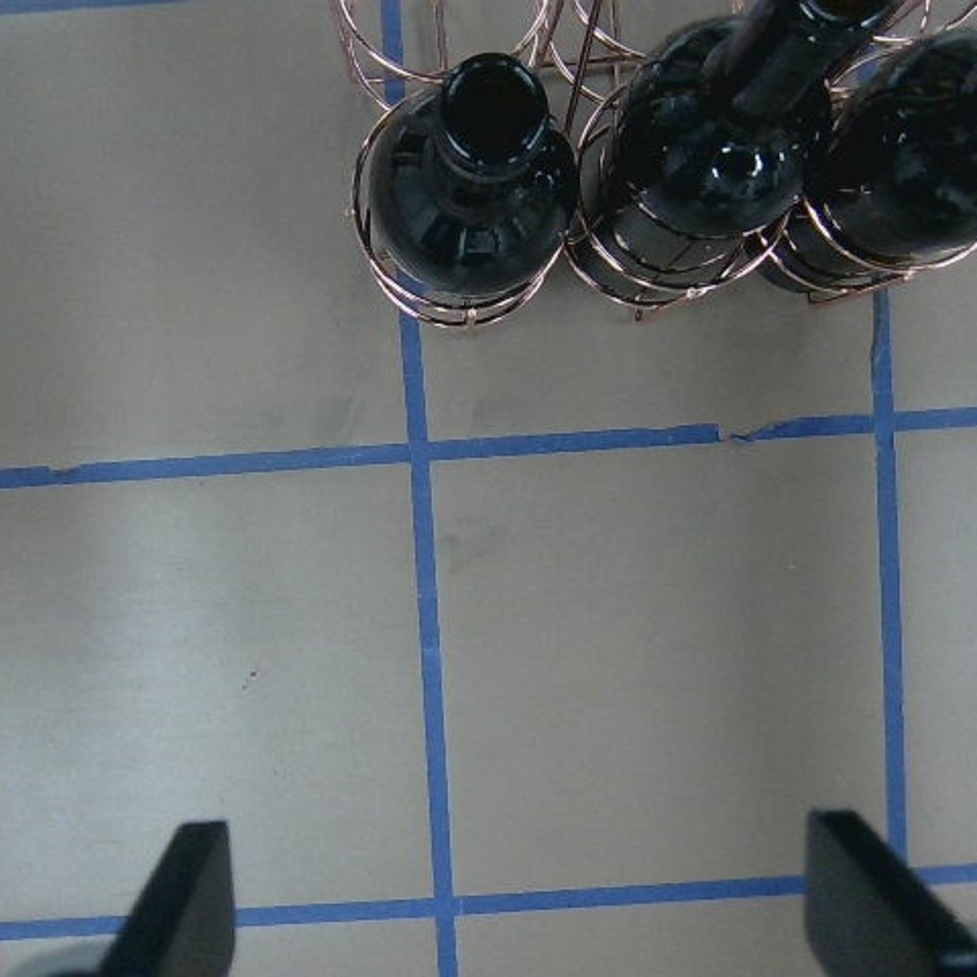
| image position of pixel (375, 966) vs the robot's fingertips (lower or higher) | lower |
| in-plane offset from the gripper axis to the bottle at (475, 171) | 4 mm to the left, 132 mm up |
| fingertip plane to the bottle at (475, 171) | 92 mm |
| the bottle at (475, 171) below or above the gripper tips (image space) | above |
